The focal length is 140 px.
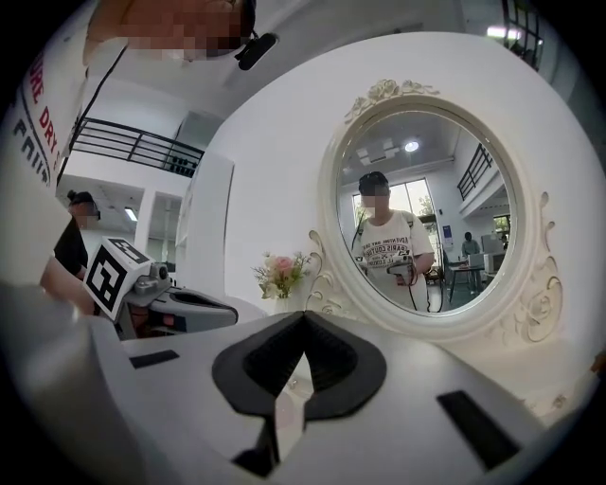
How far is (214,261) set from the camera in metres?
0.876

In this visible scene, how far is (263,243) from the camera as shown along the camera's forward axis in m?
0.621

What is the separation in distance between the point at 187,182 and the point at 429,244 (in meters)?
3.854

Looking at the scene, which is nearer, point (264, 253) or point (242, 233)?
point (264, 253)

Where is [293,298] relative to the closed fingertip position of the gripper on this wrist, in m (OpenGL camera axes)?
(-0.029, -0.132, -0.325)

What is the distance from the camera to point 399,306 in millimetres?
274

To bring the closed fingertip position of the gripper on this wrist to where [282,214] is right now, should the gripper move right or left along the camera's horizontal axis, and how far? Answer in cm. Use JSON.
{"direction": "left", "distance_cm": 7.9}

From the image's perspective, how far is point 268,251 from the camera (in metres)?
0.591

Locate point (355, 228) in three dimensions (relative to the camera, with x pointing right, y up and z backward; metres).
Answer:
(0.135, 0.030, -0.368)

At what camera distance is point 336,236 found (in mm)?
365

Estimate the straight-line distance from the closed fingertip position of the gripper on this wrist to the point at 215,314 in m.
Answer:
0.110

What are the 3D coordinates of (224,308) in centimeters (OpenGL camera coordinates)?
(-10.3, -8.8, -16.1)

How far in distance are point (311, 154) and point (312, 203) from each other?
199 millimetres

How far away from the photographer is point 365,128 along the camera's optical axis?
37.1 cm

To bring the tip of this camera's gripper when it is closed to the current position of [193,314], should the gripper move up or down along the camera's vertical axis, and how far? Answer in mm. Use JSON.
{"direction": "down", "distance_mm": 29}

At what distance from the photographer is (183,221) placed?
1.212 m

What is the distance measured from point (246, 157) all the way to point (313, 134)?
63.4 centimetres

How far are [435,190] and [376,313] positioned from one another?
32.8 cm

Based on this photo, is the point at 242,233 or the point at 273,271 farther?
the point at 242,233

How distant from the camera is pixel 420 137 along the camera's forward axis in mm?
288

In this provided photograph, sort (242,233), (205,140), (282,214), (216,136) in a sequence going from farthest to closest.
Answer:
1. (205,140)
2. (216,136)
3. (242,233)
4. (282,214)

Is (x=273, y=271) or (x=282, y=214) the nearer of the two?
(x=273, y=271)

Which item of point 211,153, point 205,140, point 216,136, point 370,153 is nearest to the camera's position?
point 370,153

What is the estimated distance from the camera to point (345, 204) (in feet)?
1.281

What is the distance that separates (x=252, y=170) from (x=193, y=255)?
25.55 inches

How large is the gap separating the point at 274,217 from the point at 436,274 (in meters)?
0.567

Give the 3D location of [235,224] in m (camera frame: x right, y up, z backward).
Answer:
(-0.441, 0.096, -0.858)
